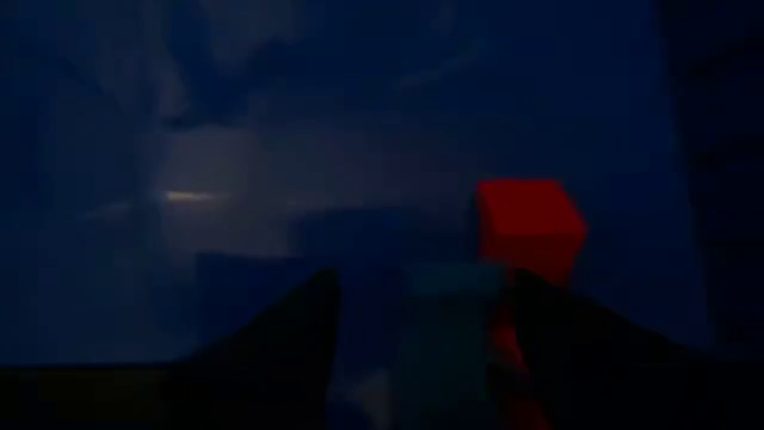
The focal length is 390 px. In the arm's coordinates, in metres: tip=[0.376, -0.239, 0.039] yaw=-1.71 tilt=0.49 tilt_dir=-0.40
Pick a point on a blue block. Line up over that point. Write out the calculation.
Blue block: pixel (448, 313)
Where the gripper would land: (422, 283)
Gap right in the image ~ 0.007 m
Gap up in the image ~ -0.008 m
Image right, in the arm's axes = (cos(yaw), sin(yaw)) = (cos(-1.71), sin(-1.71)) = (-0.139, -0.990)
Image up, in the arm's axes = (-sin(yaw), cos(yaw)) = (0.990, -0.139)
Move = gap right * image right + gap up * image up = 0.007 * (-0.139, -0.990) + (-0.008) * (0.990, -0.139) = (-0.009, -0.006) m
Goal = tip + move = (0.376, -0.239) + (-0.009, -0.006) = (0.367, -0.245) m
Distance to move = sqrt((-0.009)**2 + (-0.006)**2) = 0.011 m
Lined up already (within 0.02 m)? 0.011 < 0.02, so yes
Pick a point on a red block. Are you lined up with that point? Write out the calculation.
Red block: pixel (530, 227)
Where the gripper would land: (422, 283)
Gap right in the image ~ 0.033 m
Gap up in the image ~ 0.016 m
Image right, in the arm's axes = (cos(yaw), sin(yaw)) = (cos(-1.71), sin(-1.71)) = (-0.139, -0.990)
Image up, in the arm's axes = (-sin(yaw), cos(yaw)) = (0.990, -0.139)
Move = gap right * image right + gap up * image up = 0.033 * (-0.139, -0.990) + 0.016 * (0.990, -0.139) = (0.011, -0.035) m
Goal = tip + move = (0.376, -0.239) + (0.011, -0.035) = (0.387, -0.274) m
Distance to move = sqrt(0.011**2 + (-0.035)**2) = 0.037 m
Lined up (within 0.02 m)? 0.037 >= 0.02, so no
